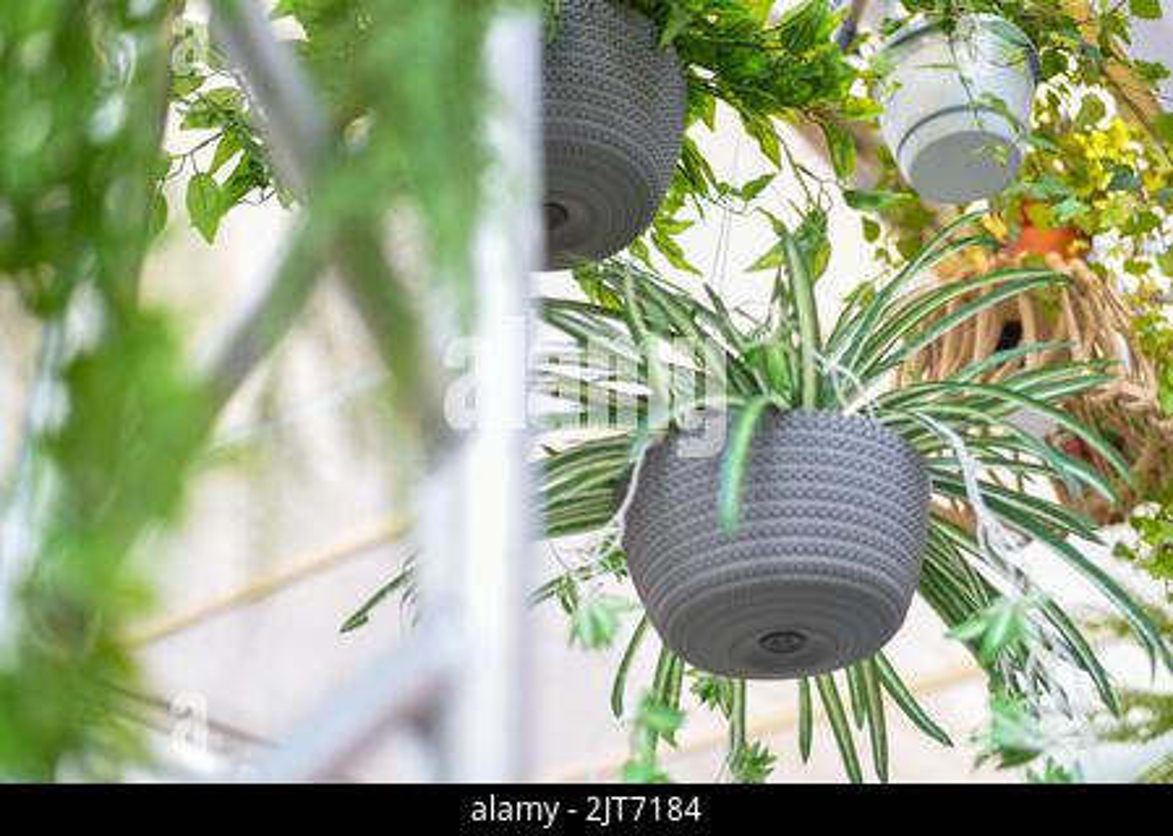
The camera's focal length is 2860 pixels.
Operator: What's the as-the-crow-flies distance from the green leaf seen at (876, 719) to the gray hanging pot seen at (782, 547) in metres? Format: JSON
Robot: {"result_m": 0.38}
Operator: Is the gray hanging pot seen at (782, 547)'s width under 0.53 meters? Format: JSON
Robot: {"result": true}
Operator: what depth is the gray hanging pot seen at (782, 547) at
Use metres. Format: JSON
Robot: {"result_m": 2.15}
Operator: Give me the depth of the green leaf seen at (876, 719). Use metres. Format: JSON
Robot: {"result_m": 2.48}
